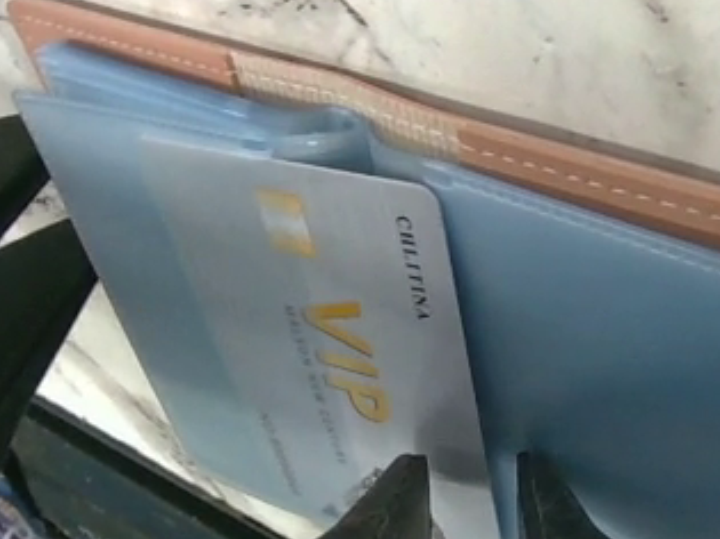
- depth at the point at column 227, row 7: 140mm
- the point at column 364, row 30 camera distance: 123mm
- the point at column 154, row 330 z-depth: 182mm
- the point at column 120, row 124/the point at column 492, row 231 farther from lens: the point at column 120, row 124
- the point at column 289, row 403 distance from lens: 168mm
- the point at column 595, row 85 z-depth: 101mm
